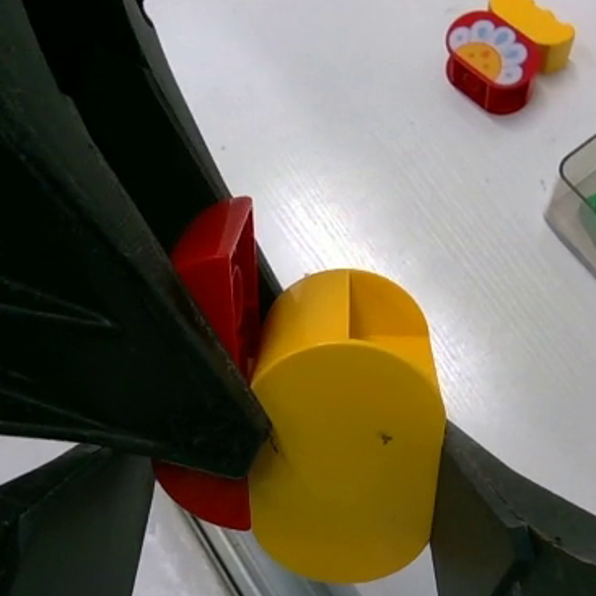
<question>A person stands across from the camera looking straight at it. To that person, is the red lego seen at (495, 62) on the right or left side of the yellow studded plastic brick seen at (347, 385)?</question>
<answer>Left</answer>
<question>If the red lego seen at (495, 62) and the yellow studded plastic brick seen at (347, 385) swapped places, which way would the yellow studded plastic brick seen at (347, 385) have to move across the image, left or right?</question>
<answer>Right</answer>
